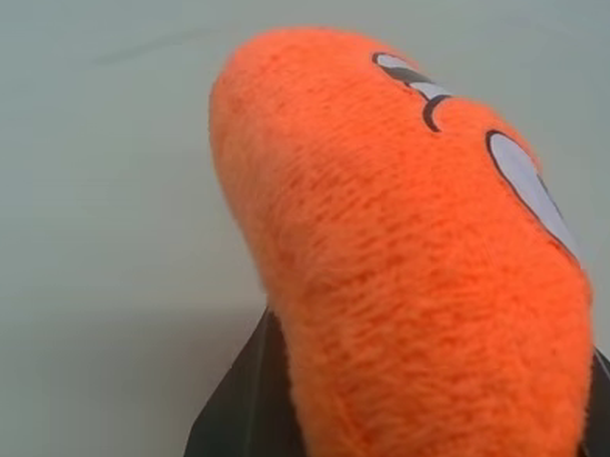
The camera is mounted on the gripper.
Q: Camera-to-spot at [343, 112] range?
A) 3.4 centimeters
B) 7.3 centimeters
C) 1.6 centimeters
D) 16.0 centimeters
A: B
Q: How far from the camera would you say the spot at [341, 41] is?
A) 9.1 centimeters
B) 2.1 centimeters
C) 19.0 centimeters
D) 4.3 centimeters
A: A
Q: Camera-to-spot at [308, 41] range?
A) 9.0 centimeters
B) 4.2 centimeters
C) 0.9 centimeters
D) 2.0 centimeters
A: A
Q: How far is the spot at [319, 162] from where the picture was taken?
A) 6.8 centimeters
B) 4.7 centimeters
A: A
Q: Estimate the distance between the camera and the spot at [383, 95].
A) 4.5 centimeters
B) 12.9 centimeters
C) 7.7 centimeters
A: C
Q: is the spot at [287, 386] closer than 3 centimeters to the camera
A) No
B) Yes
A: A
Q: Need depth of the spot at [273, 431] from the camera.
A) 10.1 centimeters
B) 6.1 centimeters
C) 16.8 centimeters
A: B
